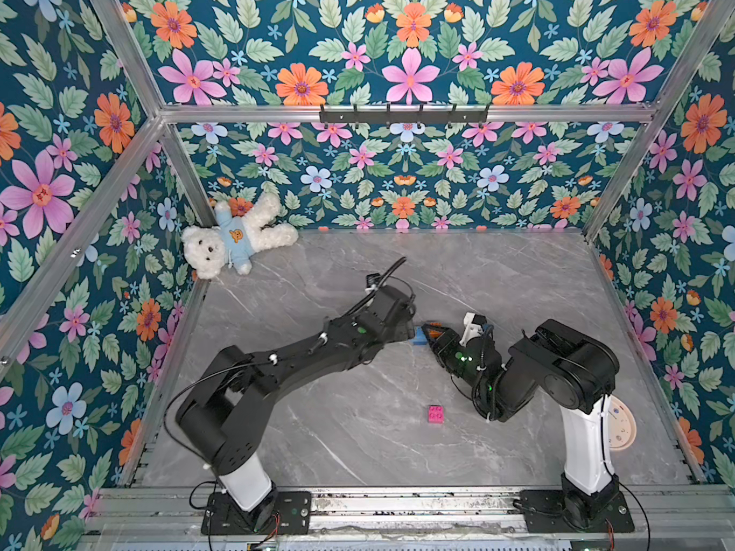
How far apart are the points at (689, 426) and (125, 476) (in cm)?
124.0
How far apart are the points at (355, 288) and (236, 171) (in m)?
0.466
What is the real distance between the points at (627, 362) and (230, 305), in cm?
101.1
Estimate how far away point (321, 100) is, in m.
0.939
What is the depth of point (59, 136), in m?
0.692
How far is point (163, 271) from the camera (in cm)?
102.5
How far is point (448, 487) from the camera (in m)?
0.783
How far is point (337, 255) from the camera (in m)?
1.166
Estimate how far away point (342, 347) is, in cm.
60.3
